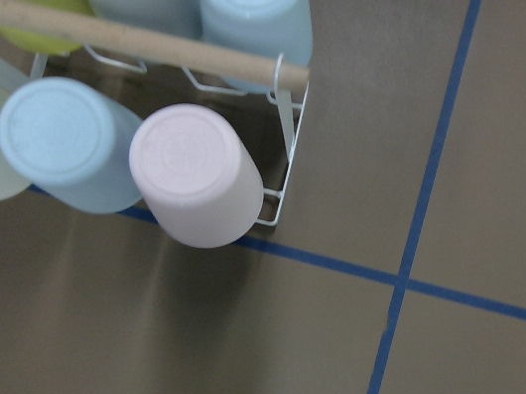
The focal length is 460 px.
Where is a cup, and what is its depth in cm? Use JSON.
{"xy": [195, 173], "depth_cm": 23.1}
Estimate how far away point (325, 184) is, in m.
0.39
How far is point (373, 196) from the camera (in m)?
0.39
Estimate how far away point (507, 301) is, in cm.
39.3
